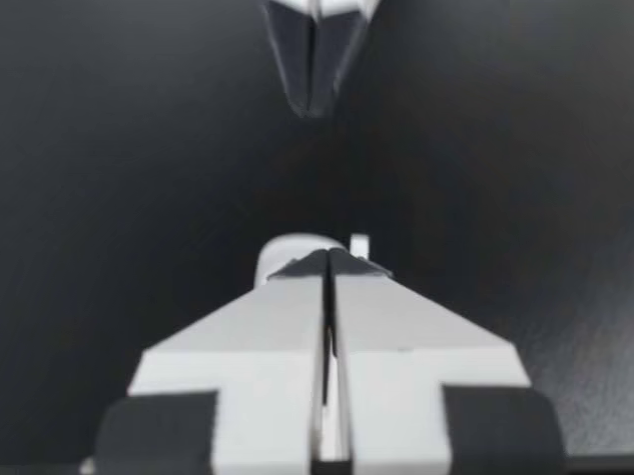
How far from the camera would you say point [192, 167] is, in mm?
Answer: 360 millimetres from the camera.
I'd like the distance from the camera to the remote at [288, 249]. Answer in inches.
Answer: 12.4 inches or so.
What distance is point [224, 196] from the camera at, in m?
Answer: 0.353 metres.
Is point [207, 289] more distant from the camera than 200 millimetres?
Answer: Yes
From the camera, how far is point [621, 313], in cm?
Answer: Close to 33.1 centimetres.
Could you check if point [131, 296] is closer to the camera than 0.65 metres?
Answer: Yes
